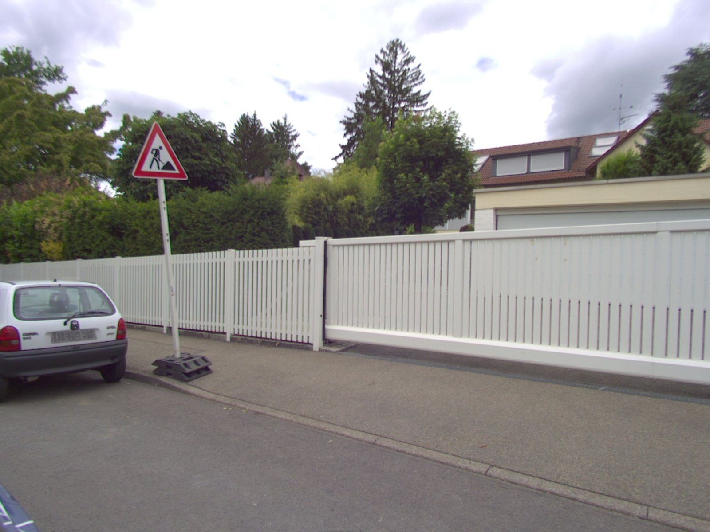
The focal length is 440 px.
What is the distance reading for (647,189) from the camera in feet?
31.8

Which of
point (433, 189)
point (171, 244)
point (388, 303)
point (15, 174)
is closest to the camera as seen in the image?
point (388, 303)

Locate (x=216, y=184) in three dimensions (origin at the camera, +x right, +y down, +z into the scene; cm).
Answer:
(-504, -289, 1588)

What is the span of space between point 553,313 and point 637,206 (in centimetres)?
652

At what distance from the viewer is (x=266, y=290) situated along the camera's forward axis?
297 inches

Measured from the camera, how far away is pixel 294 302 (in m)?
7.20

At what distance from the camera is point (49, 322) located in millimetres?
5174

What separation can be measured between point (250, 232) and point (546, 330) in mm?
5624

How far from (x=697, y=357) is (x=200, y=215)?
8.82m

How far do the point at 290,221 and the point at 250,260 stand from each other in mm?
1676

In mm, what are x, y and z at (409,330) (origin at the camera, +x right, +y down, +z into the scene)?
(767, 888, 6283)

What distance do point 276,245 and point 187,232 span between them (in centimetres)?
276

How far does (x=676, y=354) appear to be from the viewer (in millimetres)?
4459

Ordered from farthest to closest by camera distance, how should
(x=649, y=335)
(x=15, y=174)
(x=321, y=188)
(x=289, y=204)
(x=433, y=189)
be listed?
1. (x=321, y=188)
2. (x=15, y=174)
3. (x=433, y=189)
4. (x=289, y=204)
5. (x=649, y=335)

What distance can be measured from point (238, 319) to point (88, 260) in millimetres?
6709

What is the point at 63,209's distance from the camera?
13.8 metres

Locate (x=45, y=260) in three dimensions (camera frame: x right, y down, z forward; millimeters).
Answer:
(-9856, -189, 13764)

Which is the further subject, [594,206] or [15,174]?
[15,174]

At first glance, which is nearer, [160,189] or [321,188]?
[160,189]

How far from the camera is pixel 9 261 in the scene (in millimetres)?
15846

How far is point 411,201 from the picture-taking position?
48.5 feet

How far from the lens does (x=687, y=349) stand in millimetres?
4429

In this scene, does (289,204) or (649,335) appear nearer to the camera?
(649,335)
